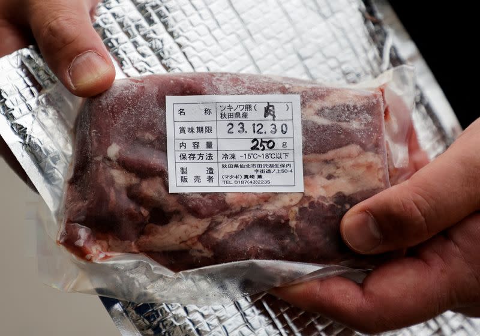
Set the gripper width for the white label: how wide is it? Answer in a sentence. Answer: The white label is roughly 57 millimeters across.
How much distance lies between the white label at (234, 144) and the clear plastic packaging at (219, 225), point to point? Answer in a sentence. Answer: Between the white label at (234, 144) and the clear plastic packaging at (219, 225), the distance is 35 millimeters.
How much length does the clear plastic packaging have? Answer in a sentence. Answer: A ruler laid along the clear plastic packaging would read about 160 millimeters.
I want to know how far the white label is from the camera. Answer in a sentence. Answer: The white label lies at roughly 287 millimeters from the camera.
